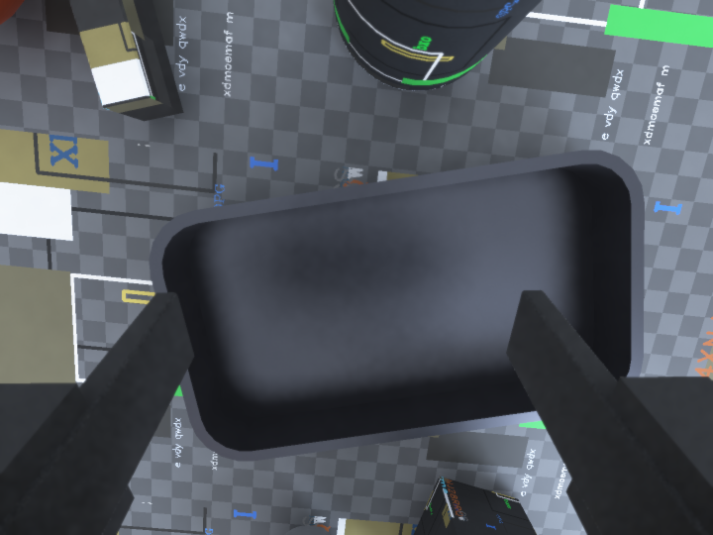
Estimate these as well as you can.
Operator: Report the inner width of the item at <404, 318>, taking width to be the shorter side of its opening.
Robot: 3.8 inches
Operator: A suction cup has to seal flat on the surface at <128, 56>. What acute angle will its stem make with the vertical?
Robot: 0 degrees
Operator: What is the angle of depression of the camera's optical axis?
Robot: 78 degrees
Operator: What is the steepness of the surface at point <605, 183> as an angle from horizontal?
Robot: 90 degrees
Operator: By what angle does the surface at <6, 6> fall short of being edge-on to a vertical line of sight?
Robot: 19 degrees
